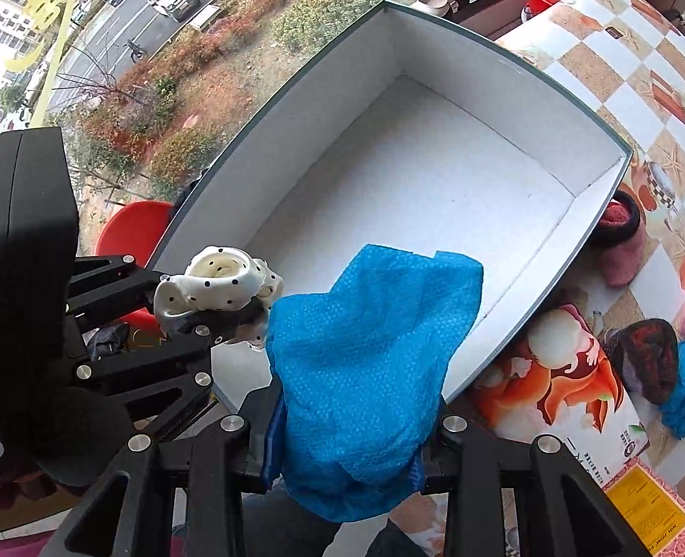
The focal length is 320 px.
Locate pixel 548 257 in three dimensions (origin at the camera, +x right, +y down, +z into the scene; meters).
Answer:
(0.132, -0.014, 0.171)

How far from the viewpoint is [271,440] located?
73 mm

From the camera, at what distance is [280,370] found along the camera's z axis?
0.284 ft

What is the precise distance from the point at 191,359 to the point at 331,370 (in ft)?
0.26

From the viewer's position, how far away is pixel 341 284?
88 millimetres

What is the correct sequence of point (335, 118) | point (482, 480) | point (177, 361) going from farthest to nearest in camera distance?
point (335, 118)
point (177, 361)
point (482, 480)

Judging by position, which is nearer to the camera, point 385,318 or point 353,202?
point 385,318

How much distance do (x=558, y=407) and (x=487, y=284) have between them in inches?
4.31

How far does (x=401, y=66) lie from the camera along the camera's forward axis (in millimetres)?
246

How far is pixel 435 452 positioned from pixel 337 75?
243 mm

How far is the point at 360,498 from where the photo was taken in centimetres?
8.2

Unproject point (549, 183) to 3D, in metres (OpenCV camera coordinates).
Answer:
(0.173, -0.080, 0.215)

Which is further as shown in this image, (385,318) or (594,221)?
(594,221)

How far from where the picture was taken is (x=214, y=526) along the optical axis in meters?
0.04

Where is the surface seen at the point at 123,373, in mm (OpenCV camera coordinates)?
(-87, 37, 100)

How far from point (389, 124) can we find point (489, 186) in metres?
0.10

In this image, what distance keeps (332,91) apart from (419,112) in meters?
0.09

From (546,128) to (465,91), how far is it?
0.08 meters

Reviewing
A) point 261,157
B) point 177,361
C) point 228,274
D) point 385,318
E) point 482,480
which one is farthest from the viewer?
point 261,157

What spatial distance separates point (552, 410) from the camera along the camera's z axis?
0.495 feet

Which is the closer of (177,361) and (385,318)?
(385,318)

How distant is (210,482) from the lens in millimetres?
55

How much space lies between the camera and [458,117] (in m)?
0.24
